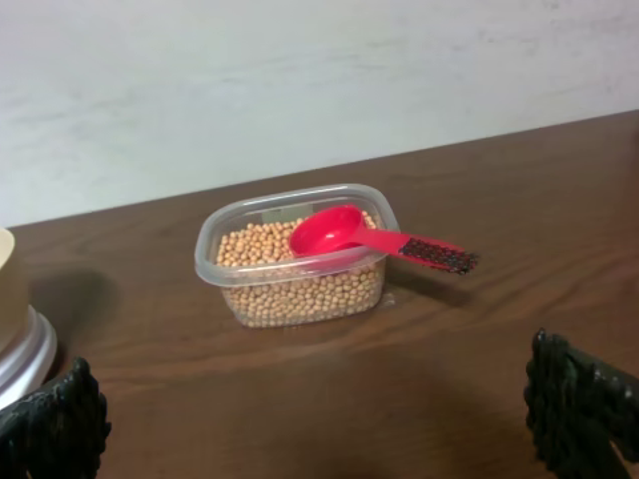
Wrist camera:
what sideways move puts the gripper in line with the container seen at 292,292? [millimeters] left: 8
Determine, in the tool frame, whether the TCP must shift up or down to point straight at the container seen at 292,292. down
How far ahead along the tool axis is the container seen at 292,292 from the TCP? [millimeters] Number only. 204
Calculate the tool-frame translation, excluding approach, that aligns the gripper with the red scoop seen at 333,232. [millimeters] right: 24, down: 65
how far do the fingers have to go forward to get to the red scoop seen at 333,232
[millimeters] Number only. 237
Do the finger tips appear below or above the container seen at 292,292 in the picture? below
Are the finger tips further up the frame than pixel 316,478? yep
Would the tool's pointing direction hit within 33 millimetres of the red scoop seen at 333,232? nope
